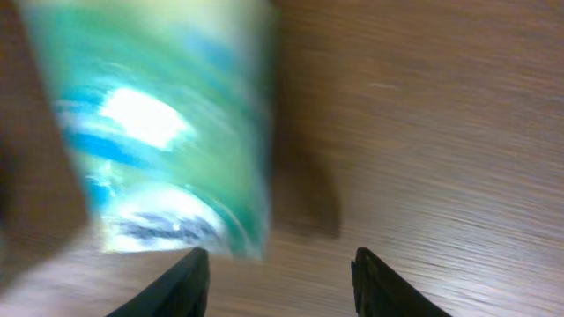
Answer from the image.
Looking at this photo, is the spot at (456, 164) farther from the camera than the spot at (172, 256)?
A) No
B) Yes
A

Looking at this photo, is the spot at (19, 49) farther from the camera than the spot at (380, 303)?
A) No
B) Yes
B

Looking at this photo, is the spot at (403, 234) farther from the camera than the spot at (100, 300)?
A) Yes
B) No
B

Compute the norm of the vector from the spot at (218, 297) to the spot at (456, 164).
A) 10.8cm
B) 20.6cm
A

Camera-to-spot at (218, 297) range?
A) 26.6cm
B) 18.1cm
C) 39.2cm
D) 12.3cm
D

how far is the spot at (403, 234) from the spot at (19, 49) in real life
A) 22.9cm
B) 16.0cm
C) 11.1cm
B

